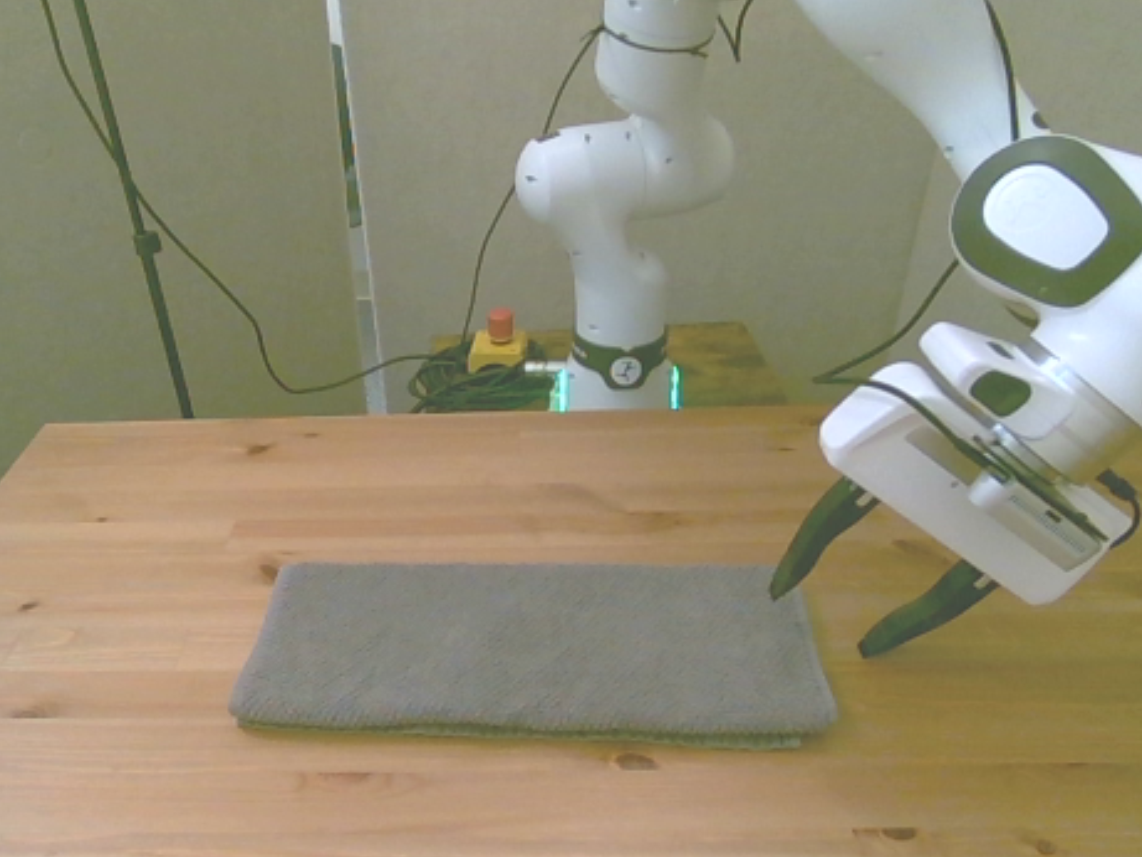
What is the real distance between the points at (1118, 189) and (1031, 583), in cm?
24.3
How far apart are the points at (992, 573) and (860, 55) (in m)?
0.37
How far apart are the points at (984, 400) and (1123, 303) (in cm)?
8.5
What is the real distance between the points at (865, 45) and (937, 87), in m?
0.06
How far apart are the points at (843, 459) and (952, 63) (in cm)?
30.9
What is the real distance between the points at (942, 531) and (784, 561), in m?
0.10
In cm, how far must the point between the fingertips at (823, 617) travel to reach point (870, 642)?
4.0
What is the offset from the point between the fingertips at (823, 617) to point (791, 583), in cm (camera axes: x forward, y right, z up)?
-2.5, -3.0, 2.6
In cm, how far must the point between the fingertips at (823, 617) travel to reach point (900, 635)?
5.0
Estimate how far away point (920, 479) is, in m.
0.59
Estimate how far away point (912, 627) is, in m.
0.66
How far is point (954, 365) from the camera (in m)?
0.55
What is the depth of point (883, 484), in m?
0.59
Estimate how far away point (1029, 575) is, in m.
0.62
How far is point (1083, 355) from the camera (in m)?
0.54
